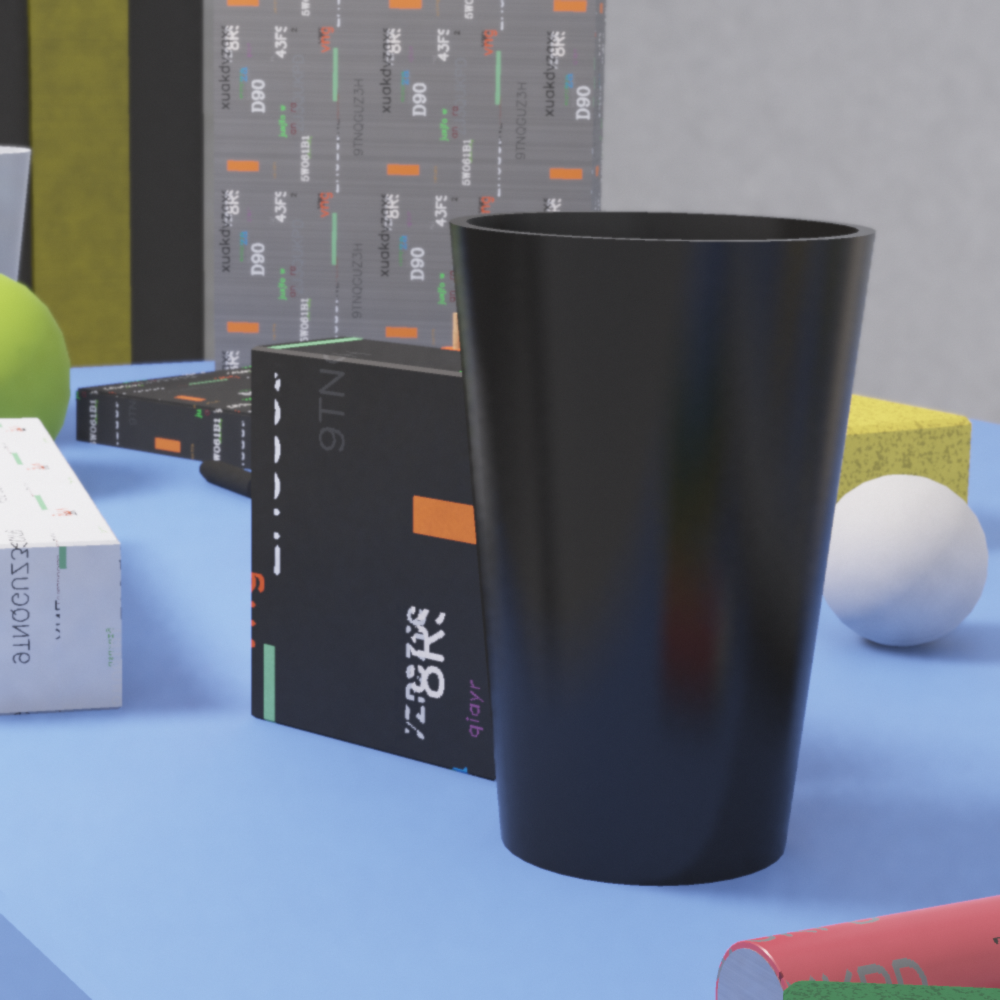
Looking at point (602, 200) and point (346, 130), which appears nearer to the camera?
point (346, 130)

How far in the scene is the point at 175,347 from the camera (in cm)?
415.1

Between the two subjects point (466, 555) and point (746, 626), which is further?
point (466, 555)

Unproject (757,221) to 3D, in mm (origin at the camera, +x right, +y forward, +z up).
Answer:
(49, 464, 53)

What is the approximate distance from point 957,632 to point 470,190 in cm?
46.4

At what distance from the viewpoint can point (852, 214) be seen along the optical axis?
340.1 cm

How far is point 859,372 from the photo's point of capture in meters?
3.427

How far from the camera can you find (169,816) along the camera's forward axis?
465 mm

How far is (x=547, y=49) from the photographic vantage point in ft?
3.363

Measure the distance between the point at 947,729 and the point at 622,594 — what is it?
146 mm

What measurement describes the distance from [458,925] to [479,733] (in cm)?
8.5

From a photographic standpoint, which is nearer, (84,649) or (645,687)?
(645,687)

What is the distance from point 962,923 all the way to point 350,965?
9.9cm

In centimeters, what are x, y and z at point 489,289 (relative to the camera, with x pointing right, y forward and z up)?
(-0.2, 41.7, 3.6)

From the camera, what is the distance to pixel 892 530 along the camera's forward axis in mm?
590

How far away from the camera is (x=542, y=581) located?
423 mm

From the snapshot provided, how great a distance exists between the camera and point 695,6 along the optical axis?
351.2 cm
